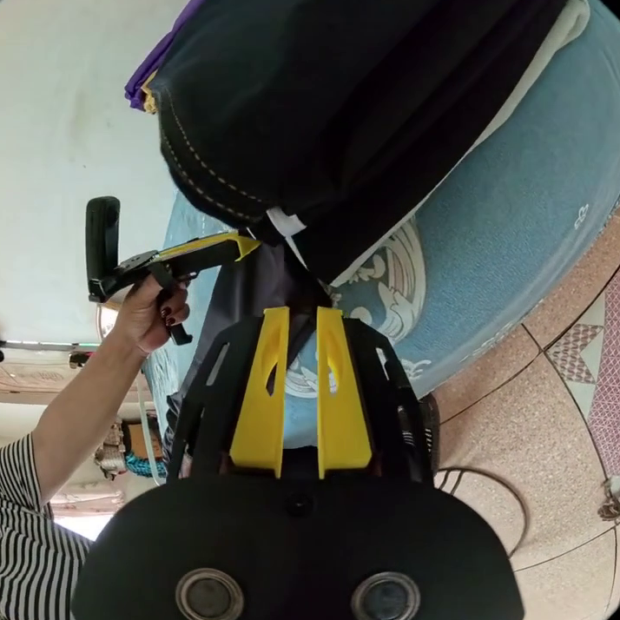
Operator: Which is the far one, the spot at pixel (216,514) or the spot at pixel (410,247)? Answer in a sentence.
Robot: Checking the spot at pixel (216,514) against the spot at pixel (410,247), the farther from the camera turns out to be the spot at pixel (410,247).
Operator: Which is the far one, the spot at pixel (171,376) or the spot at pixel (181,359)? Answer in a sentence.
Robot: Checking the spot at pixel (171,376) against the spot at pixel (181,359), the farther from the camera turns out to be the spot at pixel (171,376).
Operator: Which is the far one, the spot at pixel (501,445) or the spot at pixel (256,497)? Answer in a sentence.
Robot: Checking the spot at pixel (501,445) against the spot at pixel (256,497), the farther from the camera turns out to be the spot at pixel (501,445).
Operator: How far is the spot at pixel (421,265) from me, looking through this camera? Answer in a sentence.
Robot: The distance from the camera to the spot at pixel (421,265) is 21.5 centimeters.
